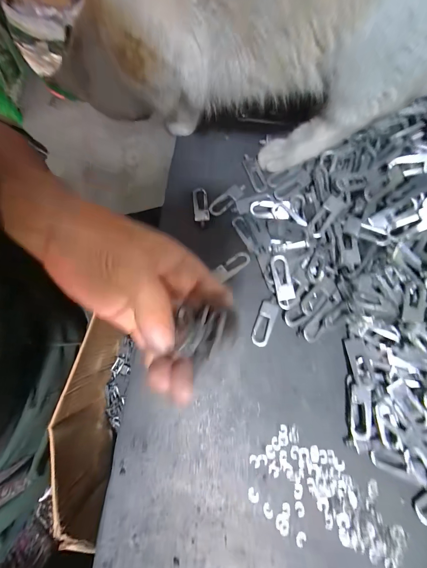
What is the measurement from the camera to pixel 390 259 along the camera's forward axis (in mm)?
212

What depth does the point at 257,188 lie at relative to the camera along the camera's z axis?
24.5 centimetres

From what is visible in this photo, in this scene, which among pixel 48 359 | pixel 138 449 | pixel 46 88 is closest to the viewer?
pixel 138 449

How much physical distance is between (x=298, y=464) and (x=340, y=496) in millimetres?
35

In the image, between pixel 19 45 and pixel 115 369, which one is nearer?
pixel 115 369

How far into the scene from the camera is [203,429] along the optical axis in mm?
199

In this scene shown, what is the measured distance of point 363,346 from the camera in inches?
8.10

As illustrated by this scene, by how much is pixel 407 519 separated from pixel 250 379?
0.483ft

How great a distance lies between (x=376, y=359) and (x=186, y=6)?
0.271 m

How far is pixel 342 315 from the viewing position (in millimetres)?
210

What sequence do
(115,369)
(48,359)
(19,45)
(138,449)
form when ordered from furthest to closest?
(19,45)
(115,369)
(48,359)
(138,449)

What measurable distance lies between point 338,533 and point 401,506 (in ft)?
0.171

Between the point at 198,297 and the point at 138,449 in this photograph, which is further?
the point at 138,449

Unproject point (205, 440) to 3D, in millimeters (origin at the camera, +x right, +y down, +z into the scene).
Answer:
(-6, 127, 197)

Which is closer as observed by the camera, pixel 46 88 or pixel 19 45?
pixel 19 45

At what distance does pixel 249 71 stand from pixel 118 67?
125mm

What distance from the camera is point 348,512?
0.182m

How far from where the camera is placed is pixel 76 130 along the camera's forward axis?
130.7 cm

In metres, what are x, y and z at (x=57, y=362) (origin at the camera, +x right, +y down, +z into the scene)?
(-0.174, 0.088, 0.271)

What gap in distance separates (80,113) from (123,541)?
1595mm

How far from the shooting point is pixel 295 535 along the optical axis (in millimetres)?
180

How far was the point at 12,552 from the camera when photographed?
0.270 metres

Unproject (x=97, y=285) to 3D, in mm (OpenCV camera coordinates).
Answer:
(-72, 1, 152)
